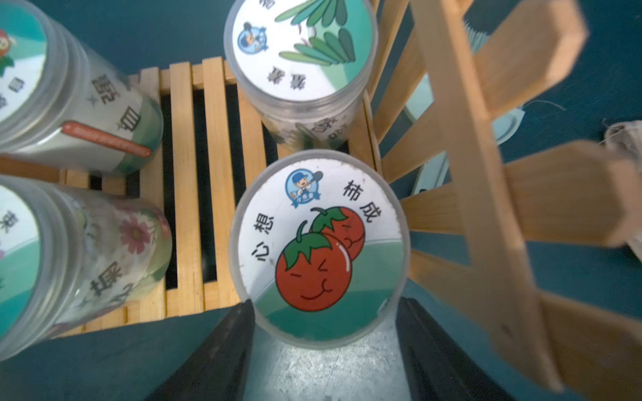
<question>I'm about to grab the tomato-lidded seed container at (319,240). How wide is it? Answer in millimetres. Use a full sentence.</question>
<answer>Side to side, the width of the tomato-lidded seed container at (319,240) is about 85 mm.</answer>
<question>Estimate, in the real 3D scene, the distance from the tomato-lidded seed container at (319,240) to the pink-flower-lidded jar at (85,244). Answer in millimetres. Use a full sentence.</question>
<answer>Measured point to point, the tomato-lidded seed container at (319,240) and the pink-flower-lidded jar at (85,244) are 124 mm apart.</answer>
<question>camera to the pink-flower-lidded jar distance pls
Answer in millimetres. Tell me briefly.</question>
<answer>The depth at the pink-flower-lidded jar is 118 mm.</answer>
